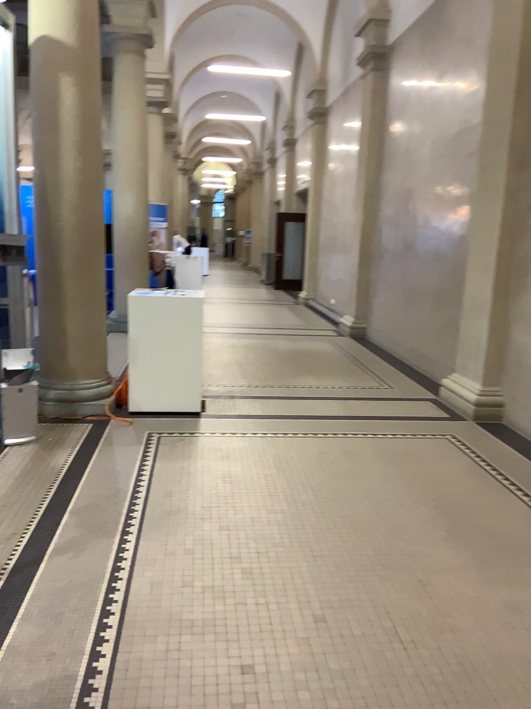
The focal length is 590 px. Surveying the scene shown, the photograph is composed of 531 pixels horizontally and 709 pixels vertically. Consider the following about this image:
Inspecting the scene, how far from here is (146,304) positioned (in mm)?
4707

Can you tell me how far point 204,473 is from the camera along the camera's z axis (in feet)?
12.3

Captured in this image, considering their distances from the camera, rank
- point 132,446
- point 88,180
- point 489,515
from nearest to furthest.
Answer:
point 489,515
point 132,446
point 88,180

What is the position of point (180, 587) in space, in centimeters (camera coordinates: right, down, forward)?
(-36, 103, 252)

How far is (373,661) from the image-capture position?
213cm

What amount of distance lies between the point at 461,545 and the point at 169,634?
5.12ft

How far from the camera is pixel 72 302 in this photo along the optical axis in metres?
4.66

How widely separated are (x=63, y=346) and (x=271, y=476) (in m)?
2.08

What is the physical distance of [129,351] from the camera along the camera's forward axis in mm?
4820

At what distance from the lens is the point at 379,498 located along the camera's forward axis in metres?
3.49

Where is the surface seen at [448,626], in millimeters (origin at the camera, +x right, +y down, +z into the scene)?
(735, 1117, 2348)

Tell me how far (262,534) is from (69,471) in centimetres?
141

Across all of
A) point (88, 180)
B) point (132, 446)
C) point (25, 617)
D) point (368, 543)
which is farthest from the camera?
point (88, 180)

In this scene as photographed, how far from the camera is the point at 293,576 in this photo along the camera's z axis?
2639 mm

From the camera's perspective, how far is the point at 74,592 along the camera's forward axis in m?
2.45

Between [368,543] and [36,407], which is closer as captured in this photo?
[368,543]

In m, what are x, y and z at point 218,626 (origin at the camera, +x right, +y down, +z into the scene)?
(-0.18, 1.08, 2.28)

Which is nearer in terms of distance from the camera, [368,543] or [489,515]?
[368,543]

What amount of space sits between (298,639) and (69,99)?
403 cm

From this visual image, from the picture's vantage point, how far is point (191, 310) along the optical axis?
4742mm

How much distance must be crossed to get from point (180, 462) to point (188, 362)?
1134 millimetres

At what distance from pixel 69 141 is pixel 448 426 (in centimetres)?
376
